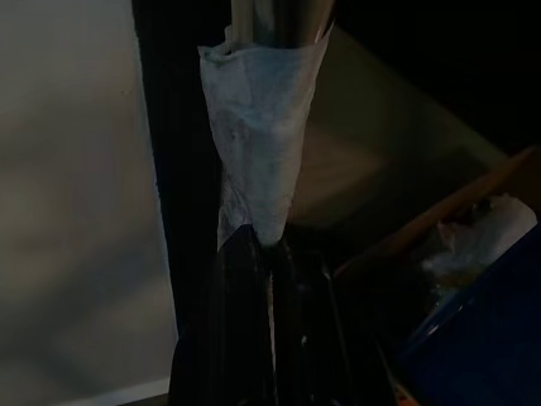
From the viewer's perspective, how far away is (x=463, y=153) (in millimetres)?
975

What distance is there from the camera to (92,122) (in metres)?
0.211

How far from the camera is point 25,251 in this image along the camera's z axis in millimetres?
280

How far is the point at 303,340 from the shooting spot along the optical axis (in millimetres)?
76

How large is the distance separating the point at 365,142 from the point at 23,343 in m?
0.711

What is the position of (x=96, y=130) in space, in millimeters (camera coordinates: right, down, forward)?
(-76, -31, 216)

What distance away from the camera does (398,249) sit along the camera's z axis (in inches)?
30.36

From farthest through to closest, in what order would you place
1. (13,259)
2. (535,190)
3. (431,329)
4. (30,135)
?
(535,190) > (431,329) > (13,259) > (30,135)

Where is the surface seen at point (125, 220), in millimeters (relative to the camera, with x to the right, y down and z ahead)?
(-83, 10, 286)

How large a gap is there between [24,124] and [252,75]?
0.525ft

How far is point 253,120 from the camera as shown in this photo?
3.07 inches

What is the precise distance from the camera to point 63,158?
22.5 centimetres

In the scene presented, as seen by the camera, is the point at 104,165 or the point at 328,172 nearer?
the point at 104,165

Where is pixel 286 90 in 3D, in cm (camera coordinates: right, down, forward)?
(0.2, -1.7, 7.5)

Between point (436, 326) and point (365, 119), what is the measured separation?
19.53 inches

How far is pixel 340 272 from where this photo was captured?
0.670 metres

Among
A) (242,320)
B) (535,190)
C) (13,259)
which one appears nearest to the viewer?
(242,320)

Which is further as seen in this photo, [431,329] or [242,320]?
[431,329]

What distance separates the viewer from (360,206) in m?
0.893

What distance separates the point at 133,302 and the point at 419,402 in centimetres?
37.9

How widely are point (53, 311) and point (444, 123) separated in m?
0.843

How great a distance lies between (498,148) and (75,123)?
3.088ft

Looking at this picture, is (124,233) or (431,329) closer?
(124,233)
